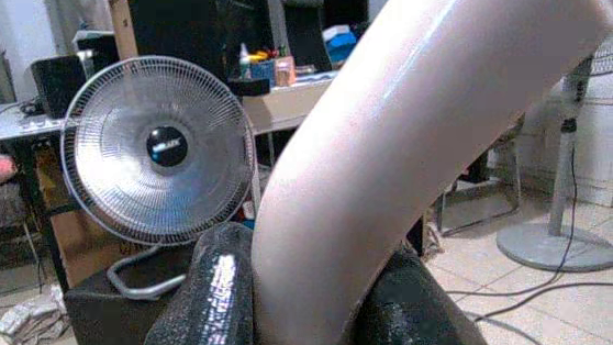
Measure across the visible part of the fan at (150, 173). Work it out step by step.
Physical size ≈ 41.1 cm
Edge pixels: (81, 205), (250, 129)
Size in the image = √((250 - 81)² + (205 - 129)²) = 185 px
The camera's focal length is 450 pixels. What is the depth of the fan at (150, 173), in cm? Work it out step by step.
Depth = focal length · physical size / size in the image = 450 · 41.1 / 185 = 100.0 cm
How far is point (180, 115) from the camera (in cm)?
98.7
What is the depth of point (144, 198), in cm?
96.1
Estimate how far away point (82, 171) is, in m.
0.914
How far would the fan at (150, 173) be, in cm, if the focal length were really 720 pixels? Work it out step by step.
Depth = focal length · physical size / size in the image = 720 · 41.1 / 185 = 160.0 cm
